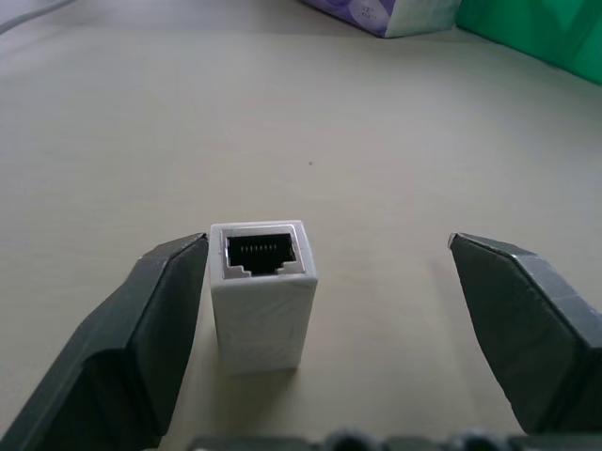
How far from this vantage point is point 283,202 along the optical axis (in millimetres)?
139

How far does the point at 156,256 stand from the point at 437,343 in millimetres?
76

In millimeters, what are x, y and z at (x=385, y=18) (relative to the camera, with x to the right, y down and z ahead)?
(66, -164, 288)

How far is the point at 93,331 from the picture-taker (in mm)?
61

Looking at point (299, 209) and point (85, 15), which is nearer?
point (299, 209)

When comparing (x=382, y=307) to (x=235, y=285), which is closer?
(x=235, y=285)

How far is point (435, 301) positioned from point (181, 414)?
0.076 metres

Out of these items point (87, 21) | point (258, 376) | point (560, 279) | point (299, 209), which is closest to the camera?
point (560, 279)

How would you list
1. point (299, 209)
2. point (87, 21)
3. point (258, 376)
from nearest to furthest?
point (258, 376)
point (299, 209)
point (87, 21)

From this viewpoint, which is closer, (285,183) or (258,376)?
(258,376)

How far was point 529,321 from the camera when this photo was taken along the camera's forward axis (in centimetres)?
7.0

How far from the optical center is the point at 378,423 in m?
0.086

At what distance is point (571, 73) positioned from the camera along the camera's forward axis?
303 millimetres

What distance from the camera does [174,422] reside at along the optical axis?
0.084m

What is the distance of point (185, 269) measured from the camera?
0.087 meters

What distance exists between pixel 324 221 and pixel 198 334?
59 millimetres

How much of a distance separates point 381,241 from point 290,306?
0.186 ft

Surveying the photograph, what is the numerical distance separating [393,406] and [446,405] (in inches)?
0.49

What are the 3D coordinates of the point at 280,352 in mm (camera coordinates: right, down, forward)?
(-5, 32, 93)

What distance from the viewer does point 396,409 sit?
3.46 inches

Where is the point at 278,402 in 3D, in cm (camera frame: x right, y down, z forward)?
(-0.5, 4.3, 8.9)

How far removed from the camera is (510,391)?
0.248 ft
